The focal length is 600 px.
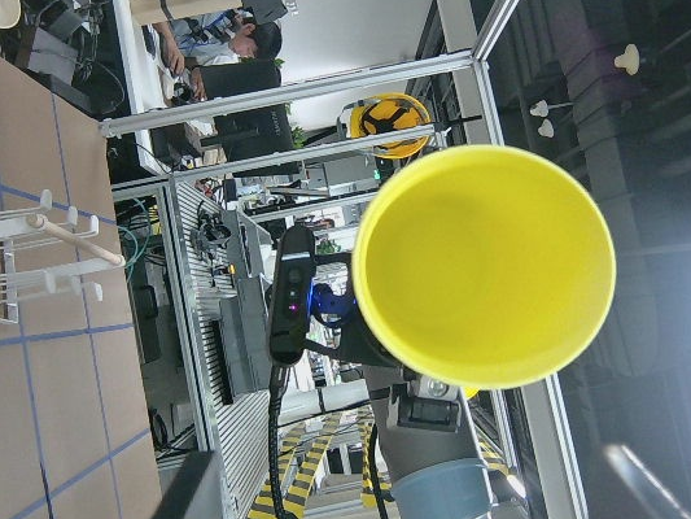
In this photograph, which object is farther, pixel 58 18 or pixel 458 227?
pixel 58 18

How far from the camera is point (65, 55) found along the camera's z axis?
125.4 centimetres

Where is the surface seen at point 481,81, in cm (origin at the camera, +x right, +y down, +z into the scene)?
(31.5, -41.3, 137.9)

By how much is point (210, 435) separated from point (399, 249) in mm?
1838

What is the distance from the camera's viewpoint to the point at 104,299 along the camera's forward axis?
126.7 centimetres

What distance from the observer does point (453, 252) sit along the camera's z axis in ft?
0.860

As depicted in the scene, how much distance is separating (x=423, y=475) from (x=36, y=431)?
71.0 cm

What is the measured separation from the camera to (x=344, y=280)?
430 mm

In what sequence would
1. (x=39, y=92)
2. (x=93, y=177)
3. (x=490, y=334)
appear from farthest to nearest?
1. (x=93, y=177)
2. (x=39, y=92)
3. (x=490, y=334)

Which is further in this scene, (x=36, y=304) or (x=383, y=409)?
(x=36, y=304)

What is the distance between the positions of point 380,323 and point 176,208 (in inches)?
75.04

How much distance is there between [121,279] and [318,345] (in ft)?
3.570

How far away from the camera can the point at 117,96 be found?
1.441 m

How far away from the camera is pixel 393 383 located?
470 millimetres

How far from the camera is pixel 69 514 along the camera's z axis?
3.195 feet

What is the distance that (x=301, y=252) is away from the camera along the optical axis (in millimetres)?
401

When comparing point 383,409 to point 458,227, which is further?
point 383,409

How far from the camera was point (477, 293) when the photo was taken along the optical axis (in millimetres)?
260

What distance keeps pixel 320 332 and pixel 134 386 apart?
1058 mm

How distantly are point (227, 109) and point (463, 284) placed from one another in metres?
1.257

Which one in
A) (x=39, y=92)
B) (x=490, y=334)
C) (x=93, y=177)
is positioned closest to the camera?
(x=490, y=334)

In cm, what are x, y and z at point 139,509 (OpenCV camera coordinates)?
(-42.1, 51.0, 124.8)

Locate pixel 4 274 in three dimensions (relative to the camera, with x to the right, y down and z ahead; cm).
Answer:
(-46.2, 2.0, 82.3)
